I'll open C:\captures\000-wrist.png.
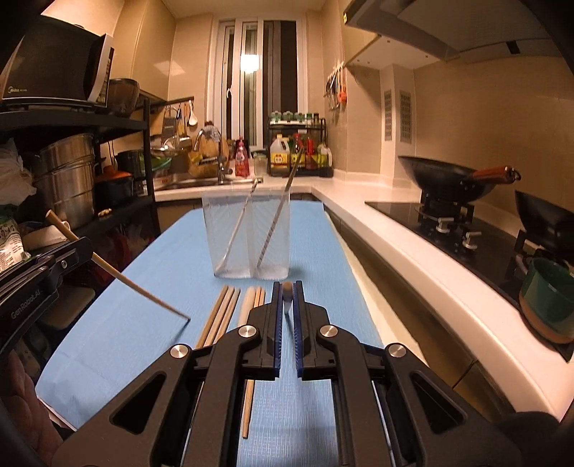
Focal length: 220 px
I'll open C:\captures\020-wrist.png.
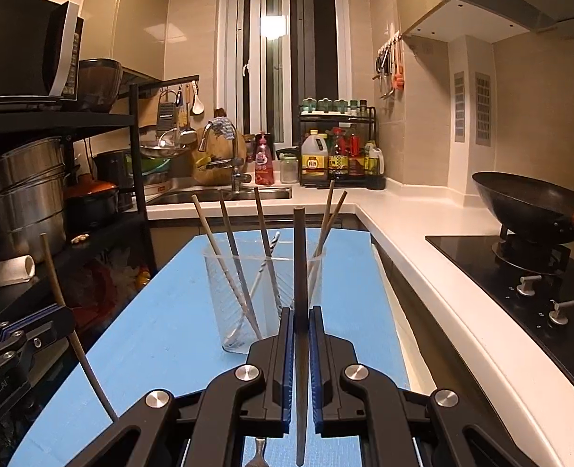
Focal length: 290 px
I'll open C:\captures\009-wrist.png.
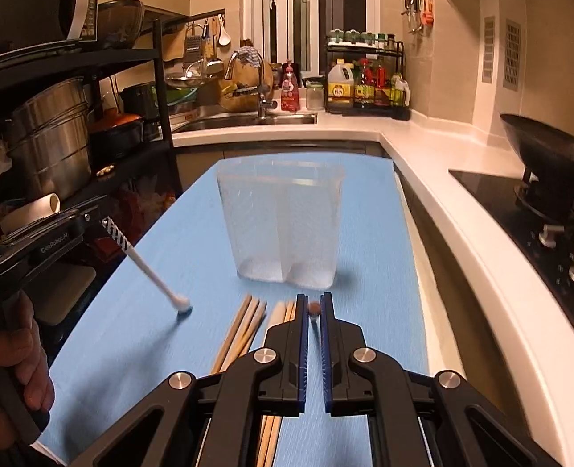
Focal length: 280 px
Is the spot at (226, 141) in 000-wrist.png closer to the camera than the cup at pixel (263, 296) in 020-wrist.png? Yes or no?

no

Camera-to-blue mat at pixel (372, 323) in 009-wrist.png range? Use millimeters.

about 302 millimetres

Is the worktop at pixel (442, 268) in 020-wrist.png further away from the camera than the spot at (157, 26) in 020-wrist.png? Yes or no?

no

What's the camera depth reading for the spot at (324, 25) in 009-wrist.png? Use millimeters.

about 1210 millimetres

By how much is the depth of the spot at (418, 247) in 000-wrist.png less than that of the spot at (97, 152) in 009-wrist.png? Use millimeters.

357 millimetres

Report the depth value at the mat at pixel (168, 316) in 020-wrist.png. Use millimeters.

about 480 millimetres

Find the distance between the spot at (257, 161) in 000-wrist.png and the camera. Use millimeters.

about 1504 millimetres

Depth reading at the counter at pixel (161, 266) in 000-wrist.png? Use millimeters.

about 421 millimetres

